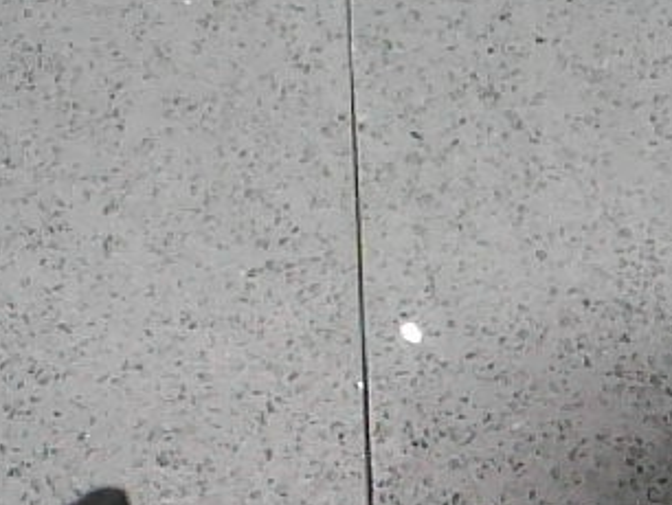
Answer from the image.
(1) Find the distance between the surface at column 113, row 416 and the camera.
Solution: around 31.3 centimeters
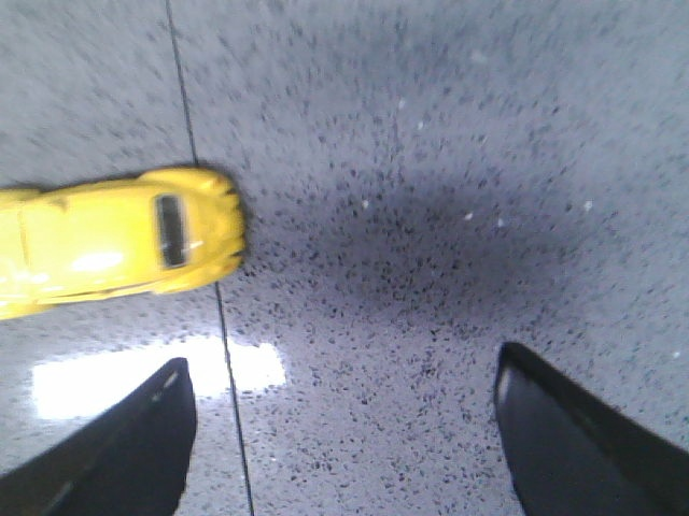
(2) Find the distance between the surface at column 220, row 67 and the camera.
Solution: around 21.8 centimeters
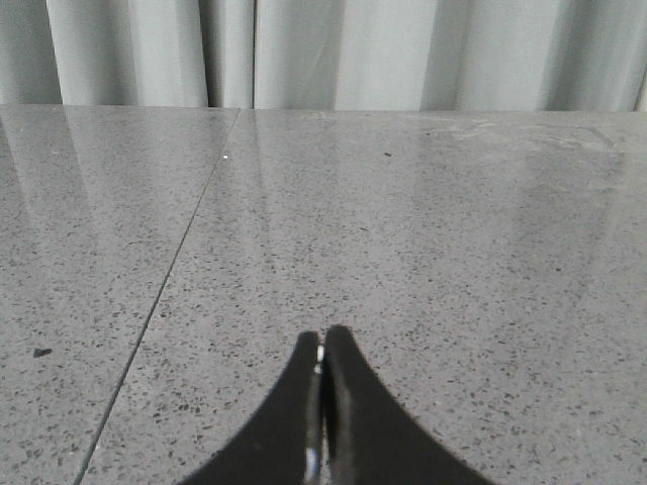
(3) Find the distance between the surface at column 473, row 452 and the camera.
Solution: around 18.9 centimeters
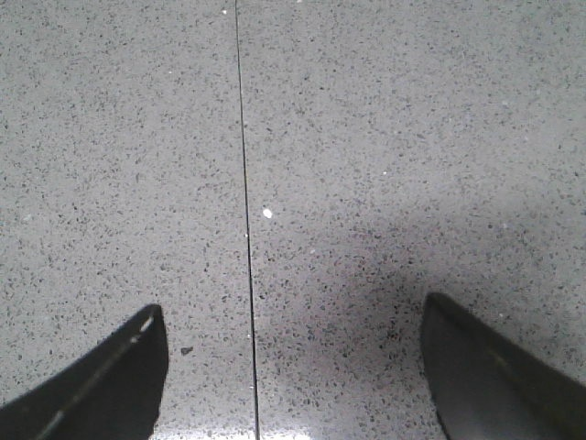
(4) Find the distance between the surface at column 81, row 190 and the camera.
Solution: around 32.0 centimeters
